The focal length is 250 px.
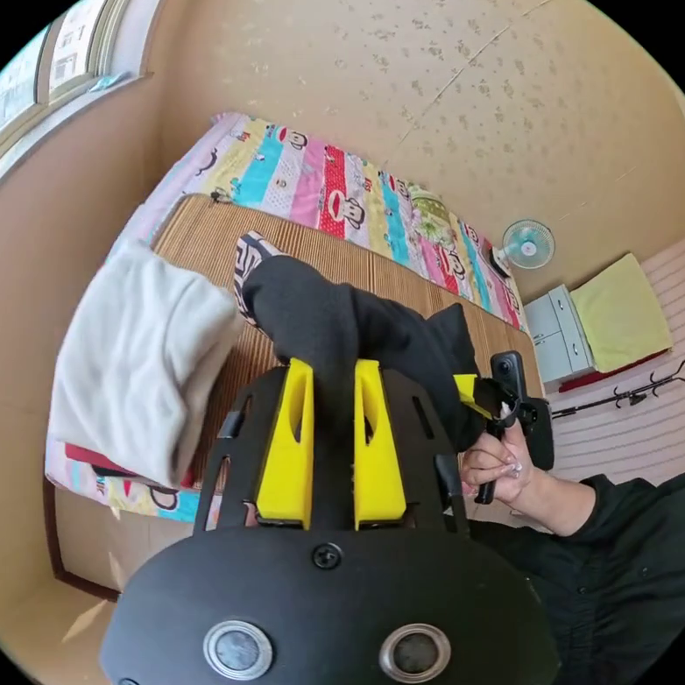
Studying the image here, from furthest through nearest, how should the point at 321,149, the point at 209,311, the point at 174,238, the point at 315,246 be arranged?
the point at 321,149 → the point at 315,246 → the point at 174,238 → the point at 209,311

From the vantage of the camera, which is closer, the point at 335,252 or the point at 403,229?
the point at 335,252

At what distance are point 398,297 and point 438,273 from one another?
0.387m

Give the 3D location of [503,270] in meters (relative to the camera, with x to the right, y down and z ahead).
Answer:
(1.161, -0.545, 1.543)

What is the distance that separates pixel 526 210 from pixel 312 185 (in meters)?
1.559

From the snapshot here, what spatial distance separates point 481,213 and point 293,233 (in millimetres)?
1470

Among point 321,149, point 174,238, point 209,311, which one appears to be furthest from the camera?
point 321,149

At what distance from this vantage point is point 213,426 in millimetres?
481

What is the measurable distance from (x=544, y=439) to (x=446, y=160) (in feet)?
5.258

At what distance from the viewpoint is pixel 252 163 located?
85.1 cm

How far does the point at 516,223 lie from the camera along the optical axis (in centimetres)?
129.7

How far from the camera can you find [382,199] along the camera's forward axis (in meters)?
1.155

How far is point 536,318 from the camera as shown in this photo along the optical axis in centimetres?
210.5

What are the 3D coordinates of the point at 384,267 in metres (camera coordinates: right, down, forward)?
(0.162, -0.294, 0.939)

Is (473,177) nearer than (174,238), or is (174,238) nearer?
(174,238)

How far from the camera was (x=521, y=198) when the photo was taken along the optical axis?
1.301 metres

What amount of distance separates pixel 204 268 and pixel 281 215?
1.170 feet

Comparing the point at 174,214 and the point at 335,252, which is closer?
the point at 174,214

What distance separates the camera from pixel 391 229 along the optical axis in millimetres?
1088

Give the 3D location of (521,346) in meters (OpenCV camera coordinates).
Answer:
(1.109, 0.002, 1.298)

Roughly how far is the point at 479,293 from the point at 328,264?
95.4cm

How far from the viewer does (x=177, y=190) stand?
640mm

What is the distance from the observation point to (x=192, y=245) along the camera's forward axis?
609 mm
